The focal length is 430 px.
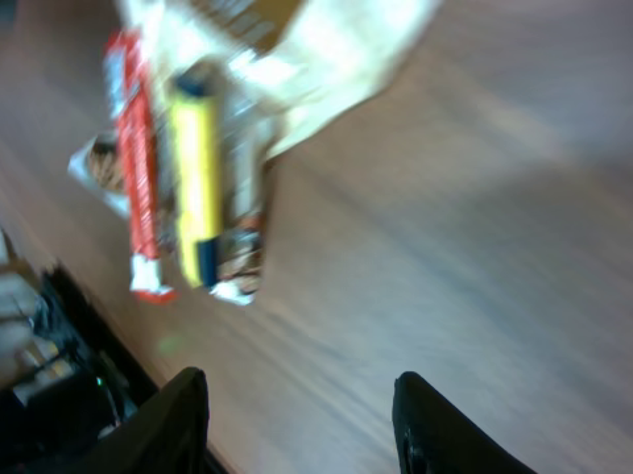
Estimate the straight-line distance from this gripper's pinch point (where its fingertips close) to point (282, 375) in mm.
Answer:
206

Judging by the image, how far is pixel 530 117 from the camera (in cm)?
16.3

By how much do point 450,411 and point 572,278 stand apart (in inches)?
4.93

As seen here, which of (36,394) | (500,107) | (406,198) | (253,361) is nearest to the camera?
(500,107)

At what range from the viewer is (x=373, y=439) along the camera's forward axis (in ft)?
0.843

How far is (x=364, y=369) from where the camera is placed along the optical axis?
0.246 metres

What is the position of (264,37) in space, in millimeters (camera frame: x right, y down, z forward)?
(-22, -84, 178)

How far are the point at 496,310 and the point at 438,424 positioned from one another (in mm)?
137

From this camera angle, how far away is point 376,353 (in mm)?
238

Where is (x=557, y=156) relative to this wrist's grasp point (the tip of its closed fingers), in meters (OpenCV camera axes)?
(0.093, -0.065, 0.066)

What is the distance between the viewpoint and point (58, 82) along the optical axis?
1.185 feet

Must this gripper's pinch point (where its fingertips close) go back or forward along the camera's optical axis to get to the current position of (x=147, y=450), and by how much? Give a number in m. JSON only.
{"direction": "back", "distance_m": 0.034}

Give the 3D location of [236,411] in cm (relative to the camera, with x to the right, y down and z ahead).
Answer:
(-6.3, 13.8, 33.7)

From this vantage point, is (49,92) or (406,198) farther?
(49,92)

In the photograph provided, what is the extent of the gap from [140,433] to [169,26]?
0.182 metres

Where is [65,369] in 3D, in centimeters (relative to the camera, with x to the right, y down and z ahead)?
(-24.3, 12.8, 40.4)

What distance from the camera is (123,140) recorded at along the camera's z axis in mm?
238

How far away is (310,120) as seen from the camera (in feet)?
0.662

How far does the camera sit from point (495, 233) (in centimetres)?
18.2

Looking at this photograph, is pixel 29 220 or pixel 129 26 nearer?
pixel 129 26

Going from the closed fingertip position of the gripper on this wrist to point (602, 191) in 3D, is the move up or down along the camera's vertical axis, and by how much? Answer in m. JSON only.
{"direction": "up", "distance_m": 0.051}

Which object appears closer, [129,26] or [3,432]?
[129,26]

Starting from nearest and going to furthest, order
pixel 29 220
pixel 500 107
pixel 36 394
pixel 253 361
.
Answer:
pixel 500 107
pixel 253 361
pixel 36 394
pixel 29 220

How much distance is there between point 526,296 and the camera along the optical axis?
0.597 ft

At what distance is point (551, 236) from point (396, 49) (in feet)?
0.322

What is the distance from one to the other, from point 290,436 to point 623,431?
203mm

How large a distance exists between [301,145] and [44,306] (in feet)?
1.255
